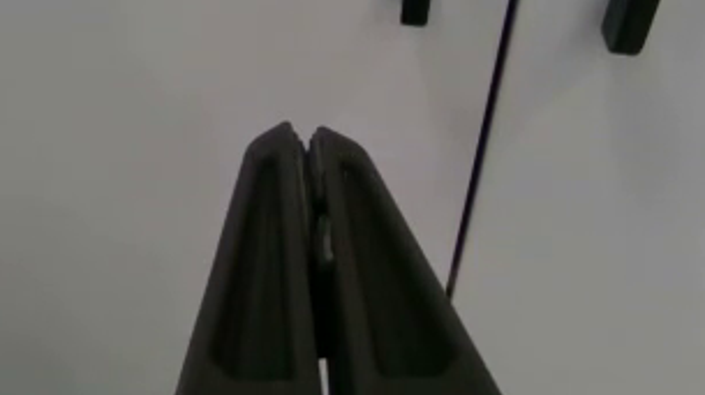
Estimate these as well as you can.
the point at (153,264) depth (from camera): 427 mm.
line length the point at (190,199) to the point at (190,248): 37 mm.
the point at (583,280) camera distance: 392 mm.
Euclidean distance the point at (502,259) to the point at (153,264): 193 mm.
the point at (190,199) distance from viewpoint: 389 mm.
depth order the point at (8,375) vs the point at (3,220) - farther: The point at (8,375).
